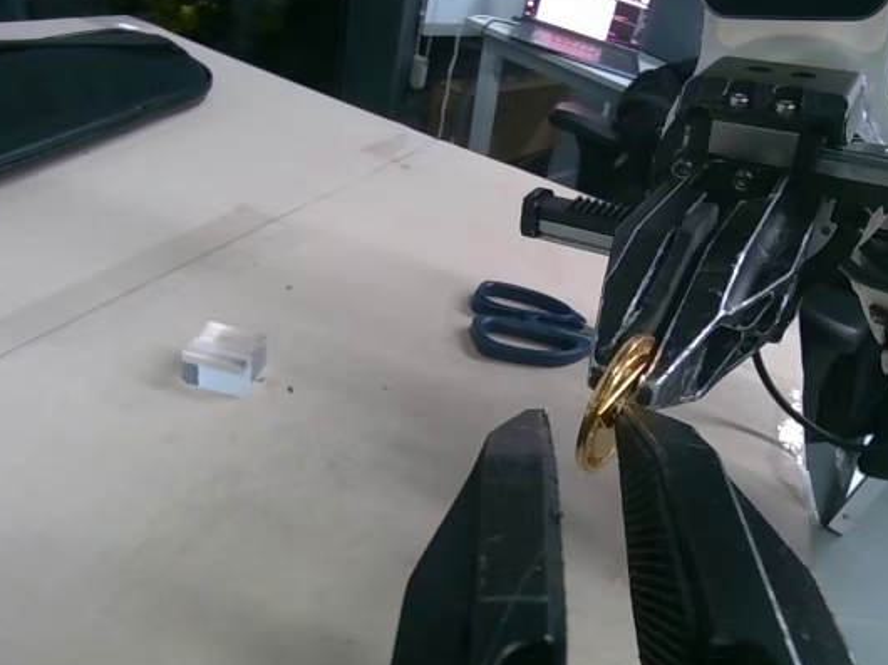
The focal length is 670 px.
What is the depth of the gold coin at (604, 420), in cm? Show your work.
True size ≈ 2.1 cm
Endpoints: (586, 469), (637, 337)
Apparent size = √((637 - 586)² + (469 - 337)²) = 142 px
Distance from the camera = focal length · true size / apparent size = 670 · 2.1 / 142 = 9.9 cm
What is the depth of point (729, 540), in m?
0.07
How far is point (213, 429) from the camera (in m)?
0.29
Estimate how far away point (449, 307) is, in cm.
41.4
